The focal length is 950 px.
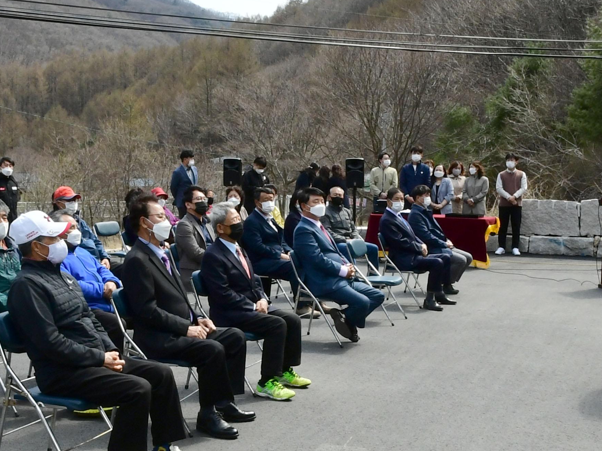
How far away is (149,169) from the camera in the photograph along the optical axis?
2882 cm

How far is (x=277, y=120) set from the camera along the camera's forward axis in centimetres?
4450

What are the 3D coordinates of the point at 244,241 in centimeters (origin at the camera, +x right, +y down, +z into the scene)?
(-58, 17, 967)

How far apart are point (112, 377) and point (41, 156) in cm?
5008

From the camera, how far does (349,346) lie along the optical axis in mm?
9074

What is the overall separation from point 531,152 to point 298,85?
19.3m

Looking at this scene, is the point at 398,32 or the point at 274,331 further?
the point at 398,32

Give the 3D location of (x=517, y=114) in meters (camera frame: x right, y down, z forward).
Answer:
(7.76, -3.98, 34.75)

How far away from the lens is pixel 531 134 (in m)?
32.5

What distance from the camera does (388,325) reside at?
10260 millimetres

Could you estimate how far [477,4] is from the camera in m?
49.6

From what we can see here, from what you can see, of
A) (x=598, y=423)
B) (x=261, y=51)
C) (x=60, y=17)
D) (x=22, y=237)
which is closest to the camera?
(x=22, y=237)

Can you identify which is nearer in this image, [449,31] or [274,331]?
[274,331]

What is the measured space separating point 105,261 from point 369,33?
126ft

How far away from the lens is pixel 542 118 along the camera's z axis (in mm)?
33641

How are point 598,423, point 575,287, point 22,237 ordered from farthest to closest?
point 575,287
point 598,423
point 22,237

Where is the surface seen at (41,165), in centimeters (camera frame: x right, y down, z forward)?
(-867, -200, 3162)

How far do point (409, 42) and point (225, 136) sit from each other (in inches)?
432

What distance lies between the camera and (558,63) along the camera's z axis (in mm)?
35255

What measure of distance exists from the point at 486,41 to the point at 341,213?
35655mm

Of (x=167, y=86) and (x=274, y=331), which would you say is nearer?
(x=274, y=331)

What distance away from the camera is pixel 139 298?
6.11 metres

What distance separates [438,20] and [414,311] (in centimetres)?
4376
